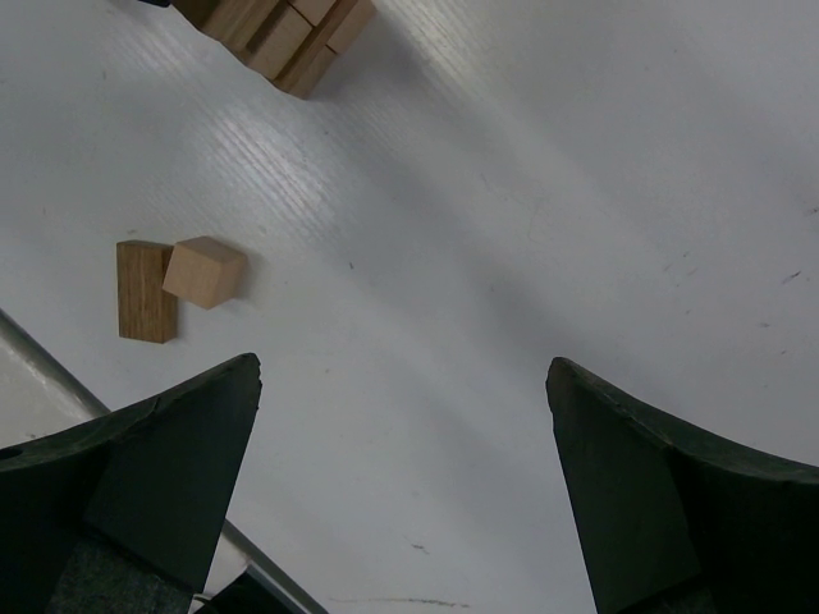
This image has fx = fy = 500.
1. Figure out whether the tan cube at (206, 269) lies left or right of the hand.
Horizontally, the tan cube at (206, 269) is offset from the gripper to the left.
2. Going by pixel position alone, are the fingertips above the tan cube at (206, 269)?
No.
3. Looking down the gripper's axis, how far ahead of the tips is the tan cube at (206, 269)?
The gripper's remaining advance to be level with the tan cube at (206, 269) is 108 millimeters.
